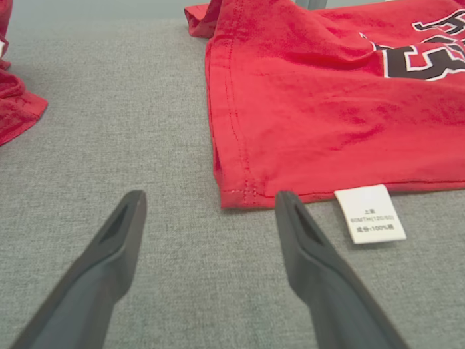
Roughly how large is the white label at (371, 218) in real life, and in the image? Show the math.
Physical size ≈ 2.9 cm
Opposite edges: (360, 188), (380, 241)
Size in pixels = sqrt((380 - 360)^2 + (241 - 188)^2) = 57 px
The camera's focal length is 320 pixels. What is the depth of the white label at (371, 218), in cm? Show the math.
Depth = focal length * physical size / size in pixels = 320 * 2.9 / 57 = 16.3 cm
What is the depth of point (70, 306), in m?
0.067
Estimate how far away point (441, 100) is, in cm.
20.5
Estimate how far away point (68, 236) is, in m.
0.157
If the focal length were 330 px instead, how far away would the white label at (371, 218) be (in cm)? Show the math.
Depth = focal length * physical size / size in pixels = 330 * 2.9 / 57 = 16.8 cm
